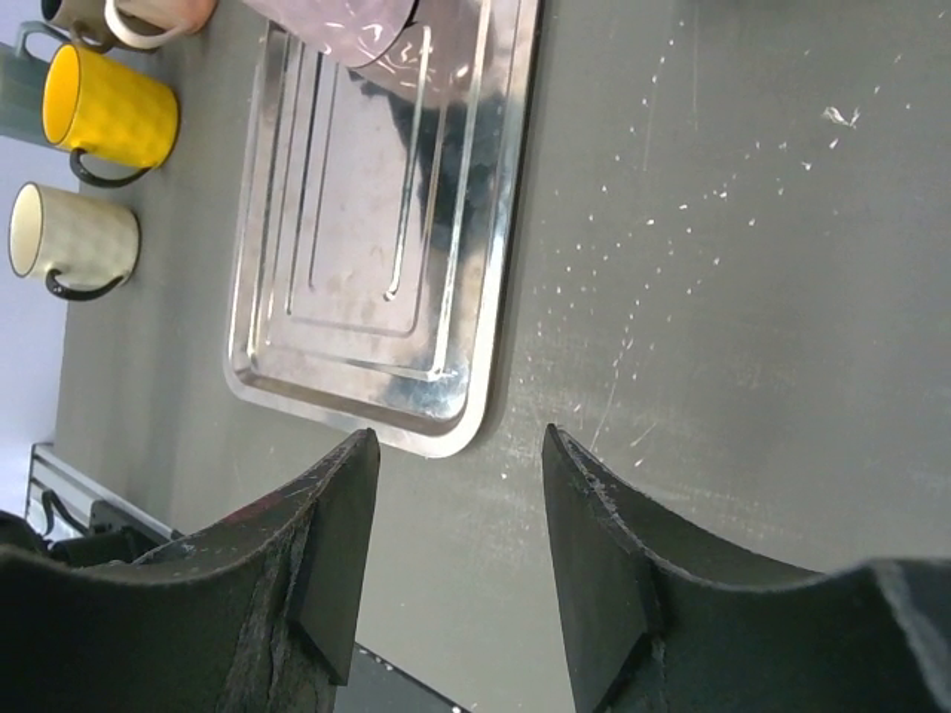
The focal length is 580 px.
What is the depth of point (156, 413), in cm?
54.9
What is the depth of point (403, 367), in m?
0.360
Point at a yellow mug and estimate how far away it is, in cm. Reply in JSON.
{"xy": [110, 112], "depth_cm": 49.4}
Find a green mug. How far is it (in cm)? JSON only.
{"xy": [27, 66], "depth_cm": 53.3}
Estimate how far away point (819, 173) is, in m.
0.231
